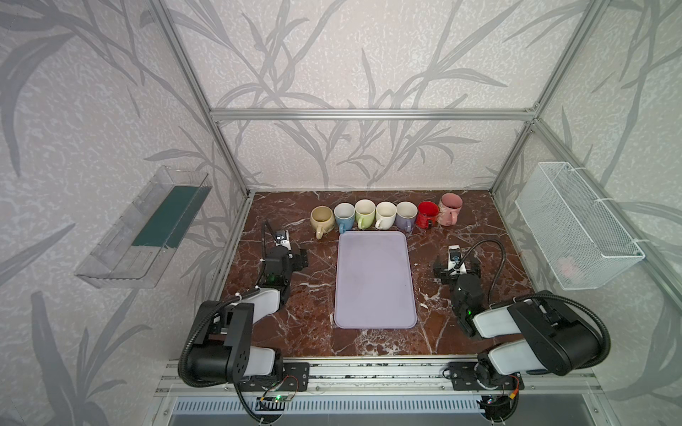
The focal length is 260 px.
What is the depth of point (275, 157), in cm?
114.3
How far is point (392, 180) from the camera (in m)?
1.246
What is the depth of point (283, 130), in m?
1.039
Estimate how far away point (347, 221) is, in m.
1.019
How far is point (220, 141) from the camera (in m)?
1.028
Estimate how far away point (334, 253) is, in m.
1.022
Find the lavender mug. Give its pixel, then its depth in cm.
(406, 211), 107.9 cm
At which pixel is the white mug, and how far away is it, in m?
(385, 211), 1.076 m
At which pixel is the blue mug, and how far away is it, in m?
(344, 212), 1.064 m
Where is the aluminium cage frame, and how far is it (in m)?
(216, 115), 0.959 m
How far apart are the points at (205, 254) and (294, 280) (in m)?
0.351
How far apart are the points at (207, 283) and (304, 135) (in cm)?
67.6
